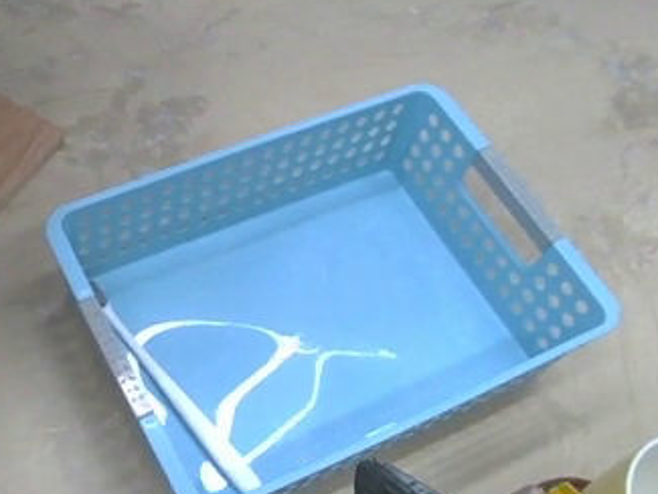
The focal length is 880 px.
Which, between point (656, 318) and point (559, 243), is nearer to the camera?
point (559, 243)

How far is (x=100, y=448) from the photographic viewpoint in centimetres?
52.2

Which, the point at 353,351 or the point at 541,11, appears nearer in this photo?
the point at 353,351

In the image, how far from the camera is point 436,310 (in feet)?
2.094

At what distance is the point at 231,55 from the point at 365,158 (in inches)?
6.08

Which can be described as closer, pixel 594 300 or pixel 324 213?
pixel 594 300

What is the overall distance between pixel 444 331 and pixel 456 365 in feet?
0.087

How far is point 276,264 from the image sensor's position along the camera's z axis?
627 mm

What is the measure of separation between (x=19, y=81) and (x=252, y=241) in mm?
228

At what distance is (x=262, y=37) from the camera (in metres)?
0.753

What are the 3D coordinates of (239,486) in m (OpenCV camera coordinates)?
(-0.054, 0.146, 0.524)

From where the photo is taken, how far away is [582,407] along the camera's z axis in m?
0.627

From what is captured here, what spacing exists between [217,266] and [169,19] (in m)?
0.246

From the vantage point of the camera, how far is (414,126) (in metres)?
0.655

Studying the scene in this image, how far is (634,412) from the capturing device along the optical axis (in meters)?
0.636

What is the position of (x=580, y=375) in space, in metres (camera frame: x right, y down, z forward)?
(0.167, 0.090, 0.642)

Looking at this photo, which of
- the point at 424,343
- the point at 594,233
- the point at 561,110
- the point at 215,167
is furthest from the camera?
the point at 561,110

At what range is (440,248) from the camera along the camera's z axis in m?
0.669

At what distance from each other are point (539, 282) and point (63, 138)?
345 mm

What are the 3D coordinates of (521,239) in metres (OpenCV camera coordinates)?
(0.135, -0.003, 0.684)

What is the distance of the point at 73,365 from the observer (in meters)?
0.549

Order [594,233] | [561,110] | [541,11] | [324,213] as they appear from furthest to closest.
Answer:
[541,11], [561,110], [594,233], [324,213]

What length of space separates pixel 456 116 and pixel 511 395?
0.627 ft
